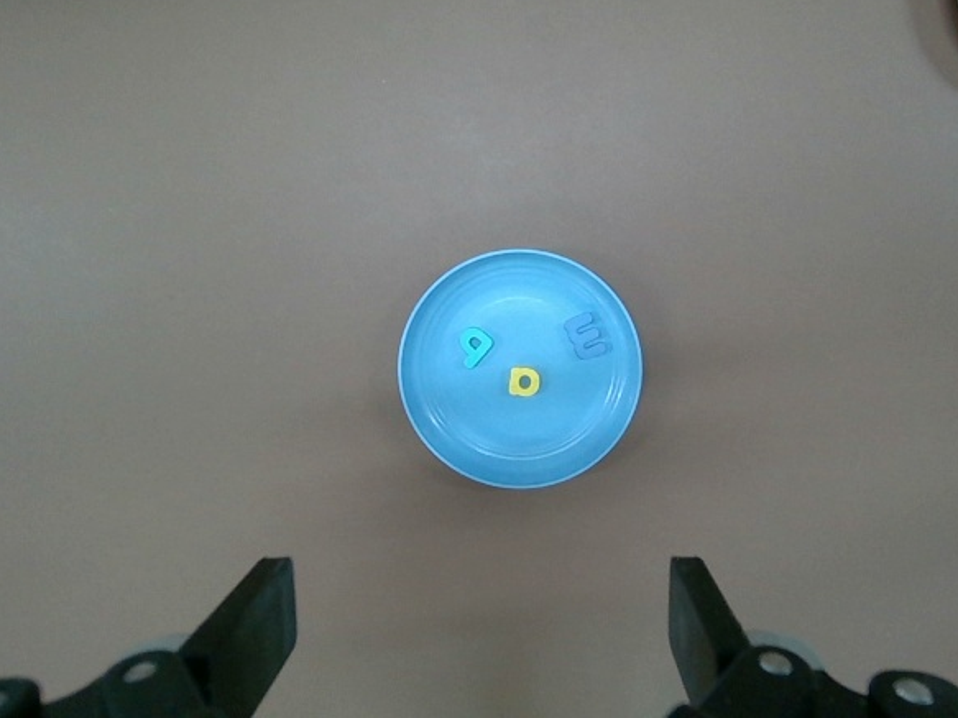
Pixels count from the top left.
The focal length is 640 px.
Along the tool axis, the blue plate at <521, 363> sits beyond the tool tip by 37.0cm.
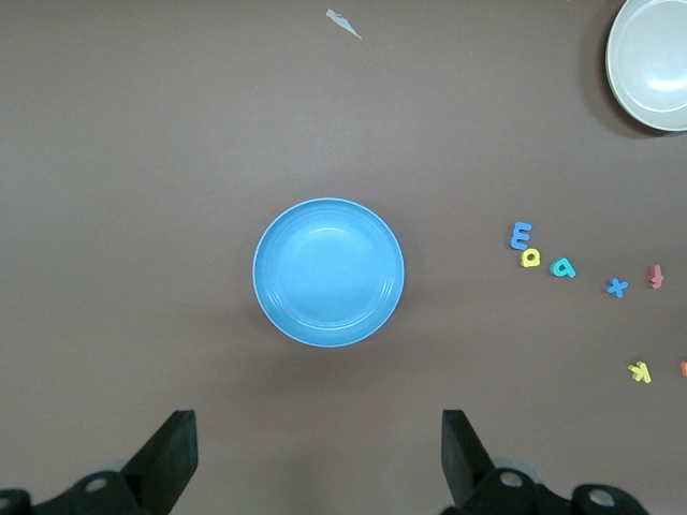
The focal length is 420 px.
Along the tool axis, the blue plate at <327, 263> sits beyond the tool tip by 39.8cm.
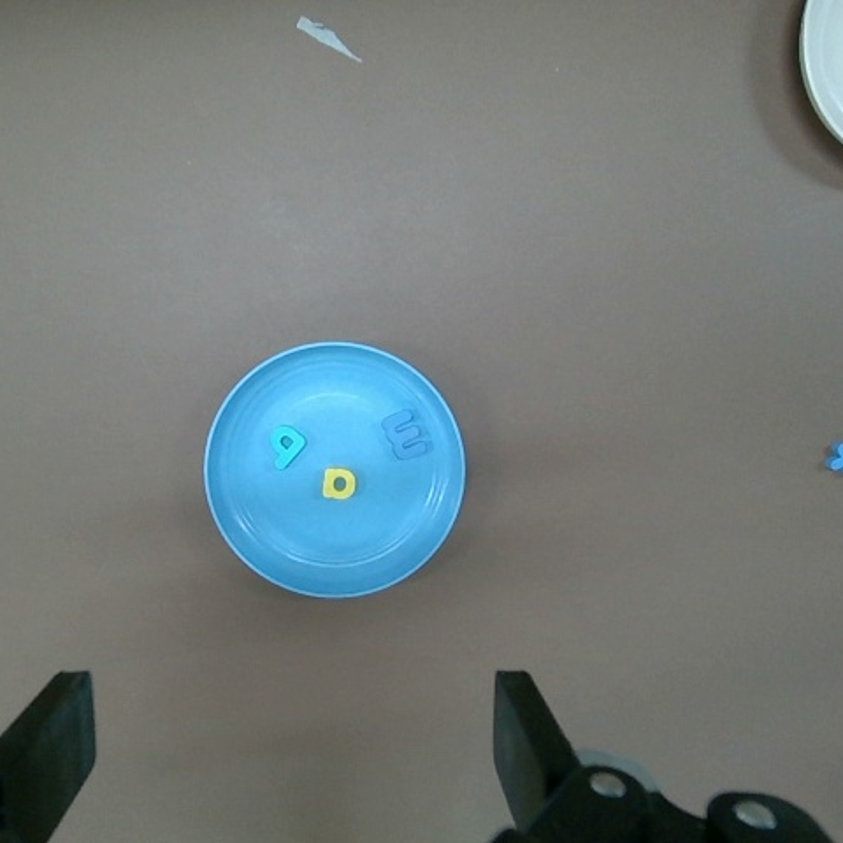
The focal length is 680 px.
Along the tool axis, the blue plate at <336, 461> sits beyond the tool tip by 37.0cm.
